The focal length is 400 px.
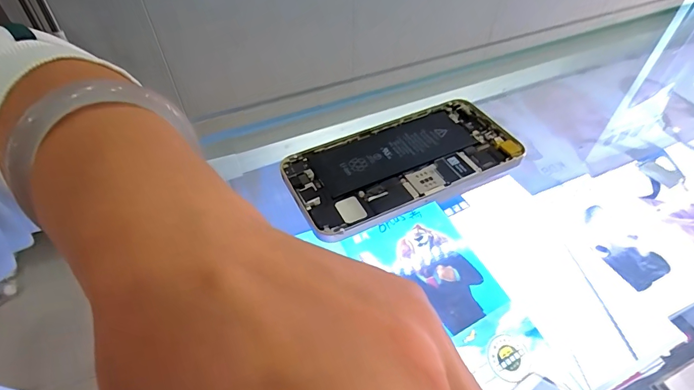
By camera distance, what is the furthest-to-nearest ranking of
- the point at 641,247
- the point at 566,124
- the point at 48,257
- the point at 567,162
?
the point at 48,257, the point at 566,124, the point at 567,162, the point at 641,247

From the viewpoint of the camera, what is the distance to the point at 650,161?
0.525 metres

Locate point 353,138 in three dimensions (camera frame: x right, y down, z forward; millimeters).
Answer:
(4, -32, 224)

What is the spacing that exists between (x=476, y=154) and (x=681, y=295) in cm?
32.7

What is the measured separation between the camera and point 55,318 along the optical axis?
1176mm

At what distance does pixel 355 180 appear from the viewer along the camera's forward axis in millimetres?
201

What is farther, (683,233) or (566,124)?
(566,124)

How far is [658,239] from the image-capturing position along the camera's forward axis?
435 millimetres

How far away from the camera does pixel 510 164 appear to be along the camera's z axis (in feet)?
0.688

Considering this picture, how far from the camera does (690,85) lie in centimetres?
62.5

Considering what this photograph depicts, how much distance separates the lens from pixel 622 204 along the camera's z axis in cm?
47.0

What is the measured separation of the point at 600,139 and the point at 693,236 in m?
0.164

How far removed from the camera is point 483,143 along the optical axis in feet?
0.732

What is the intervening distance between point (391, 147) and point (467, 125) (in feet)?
0.172

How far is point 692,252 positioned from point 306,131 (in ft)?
1.479

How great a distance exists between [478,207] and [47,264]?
1.324 meters

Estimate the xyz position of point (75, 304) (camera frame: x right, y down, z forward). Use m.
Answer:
(-0.832, 0.337, 1.198)

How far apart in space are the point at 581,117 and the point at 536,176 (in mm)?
186

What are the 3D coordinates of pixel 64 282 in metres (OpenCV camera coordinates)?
(-0.856, 0.265, 1.182)

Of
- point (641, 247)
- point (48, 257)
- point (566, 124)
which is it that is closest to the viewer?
point (641, 247)

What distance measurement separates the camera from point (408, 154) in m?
0.215

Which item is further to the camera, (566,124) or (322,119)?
(566,124)

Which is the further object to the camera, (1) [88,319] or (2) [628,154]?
(1) [88,319]
